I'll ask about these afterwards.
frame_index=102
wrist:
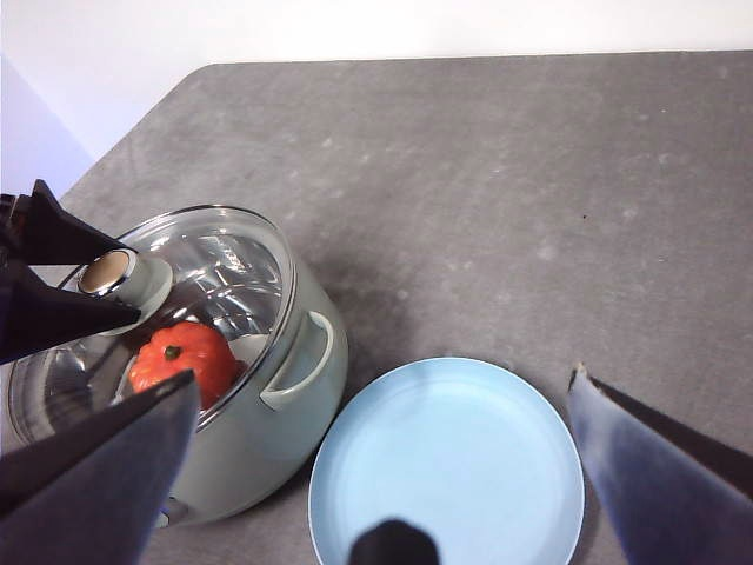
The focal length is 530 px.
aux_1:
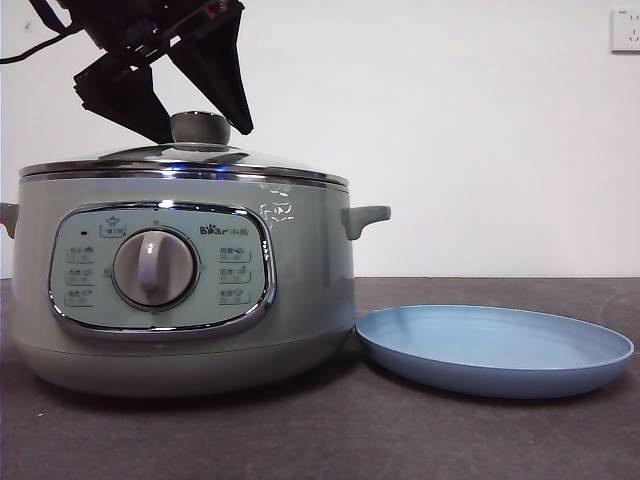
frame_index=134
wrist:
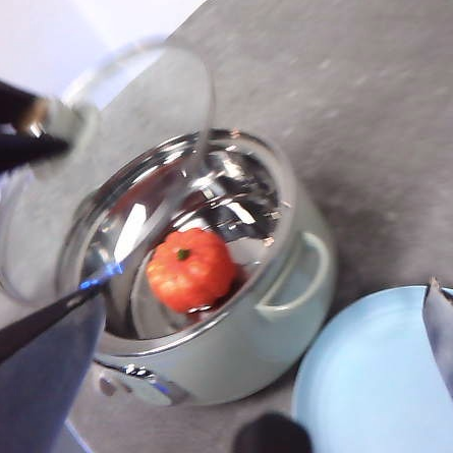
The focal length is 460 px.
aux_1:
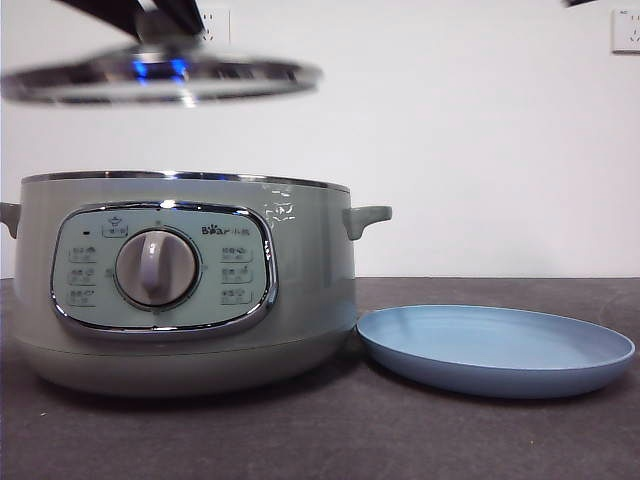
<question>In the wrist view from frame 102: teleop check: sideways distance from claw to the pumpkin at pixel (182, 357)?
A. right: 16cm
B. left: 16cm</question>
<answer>B</answer>
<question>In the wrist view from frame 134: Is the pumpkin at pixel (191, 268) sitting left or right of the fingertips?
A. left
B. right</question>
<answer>A</answer>
